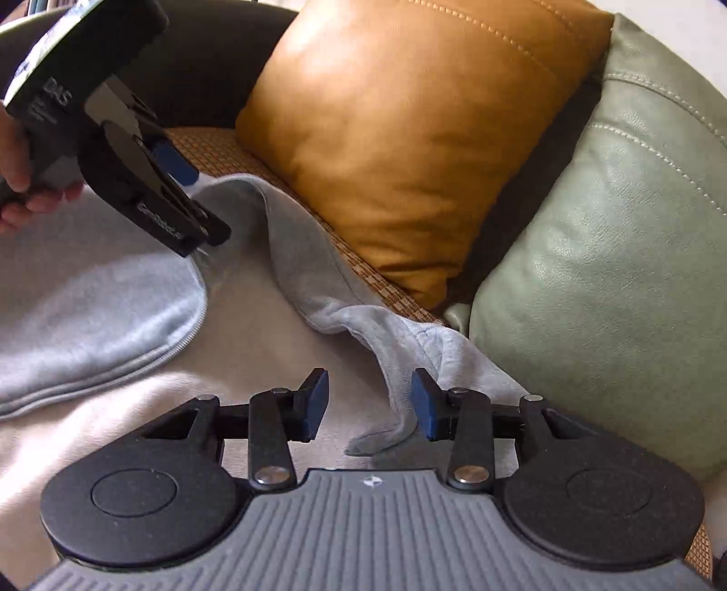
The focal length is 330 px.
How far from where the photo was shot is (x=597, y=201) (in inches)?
8.58

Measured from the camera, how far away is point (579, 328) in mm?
229

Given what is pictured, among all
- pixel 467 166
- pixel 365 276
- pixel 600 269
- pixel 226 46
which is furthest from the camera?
pixel 226 46

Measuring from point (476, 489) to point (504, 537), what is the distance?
0.013 metres

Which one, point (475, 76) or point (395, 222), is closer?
point (475, 76)

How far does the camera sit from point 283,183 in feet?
1.228

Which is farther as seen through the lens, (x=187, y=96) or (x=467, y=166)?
(x=187, y=96)

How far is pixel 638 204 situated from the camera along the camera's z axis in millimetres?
191

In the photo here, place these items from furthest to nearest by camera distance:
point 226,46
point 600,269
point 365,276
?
point 226,46
point 365,276
point 600,269

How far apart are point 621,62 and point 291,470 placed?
0.353 metres

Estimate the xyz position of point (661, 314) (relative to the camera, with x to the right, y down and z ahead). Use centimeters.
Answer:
(21.3, 1.6, 18.5)

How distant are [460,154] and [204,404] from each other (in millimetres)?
264

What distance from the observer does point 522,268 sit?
0.899 ft

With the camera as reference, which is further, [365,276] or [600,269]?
[365,276]

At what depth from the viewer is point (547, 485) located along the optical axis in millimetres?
48

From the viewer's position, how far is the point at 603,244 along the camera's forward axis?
0.214m

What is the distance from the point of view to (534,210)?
11.22 inches

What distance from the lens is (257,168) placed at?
39.6 cm

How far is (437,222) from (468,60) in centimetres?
15.0

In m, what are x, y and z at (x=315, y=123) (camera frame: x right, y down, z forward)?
(-0.059, -0.172, 0.314)

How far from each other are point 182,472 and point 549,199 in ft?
1.015

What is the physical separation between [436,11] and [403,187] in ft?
0.581

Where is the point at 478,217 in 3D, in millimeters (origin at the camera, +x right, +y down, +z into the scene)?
(98, -70, 302)
